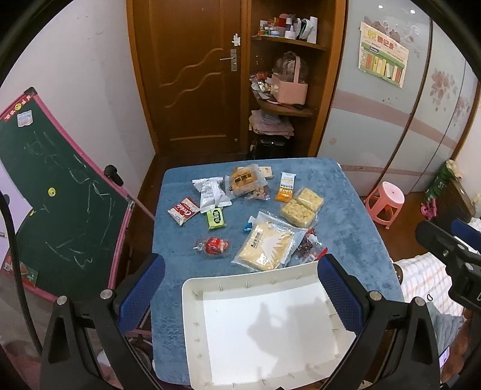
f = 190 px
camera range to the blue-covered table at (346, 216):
0.508 m
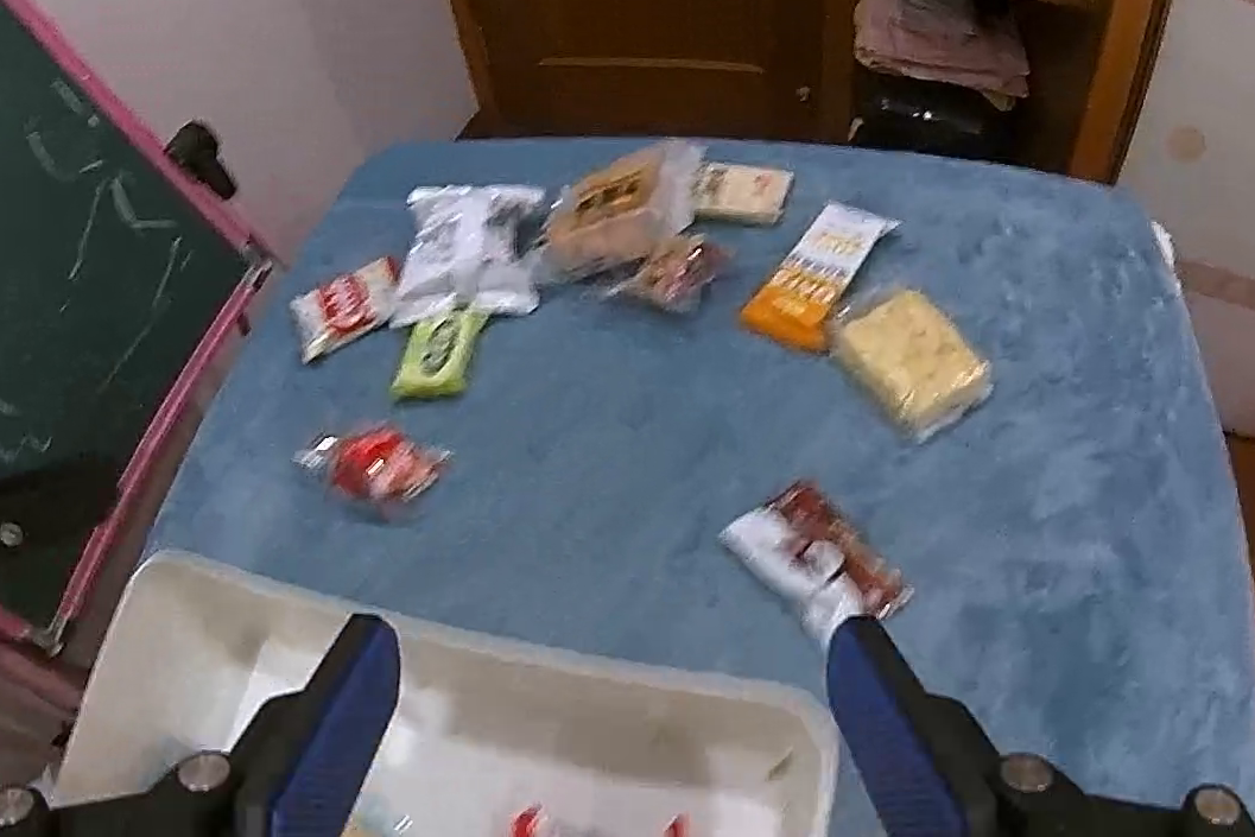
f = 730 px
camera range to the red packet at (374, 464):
0.378 m
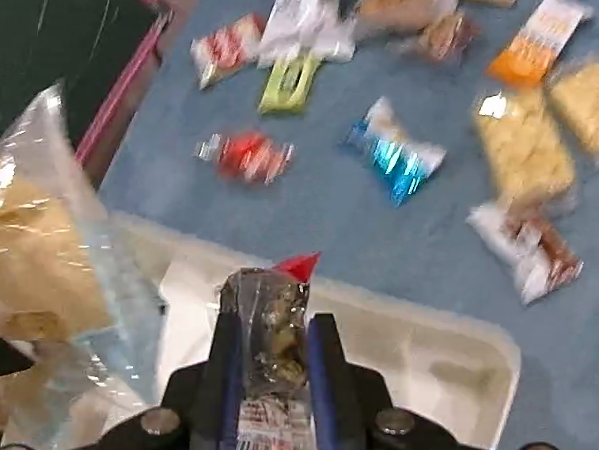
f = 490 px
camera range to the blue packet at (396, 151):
0.371 m
